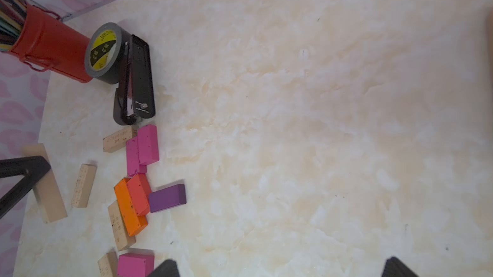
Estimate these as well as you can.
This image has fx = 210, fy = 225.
Does `assert z(the light wood building block located at [46, 191]) >= z(the magenta block located at [147, 132])` pass, with z the distance along the camera's optical axis?
no
If you convert top-origin pixel y to y-up coordinates using y' = height - y, which has the smaller y', the magenta block located at [147, 132] or the light wood building block located at [46, 191]?
the light wood building block
From the camera's view, can you rule out the magenta block located at [147, 132] being to the right of the light wood building block located at [46, 191]?
no
If the light wood building block located at [46, 191] stays put and the purple block located at [169, 197] is nudged sideways toward it, is the purple block located at [169, 197] nudged right or left?
left
Imagine walking toward the camera from a point far beyond both objects along its line of sight. Which would you reach first, the magenta block located at [147, 132] or the light wood building block located at [46, 191]?
the magenta block
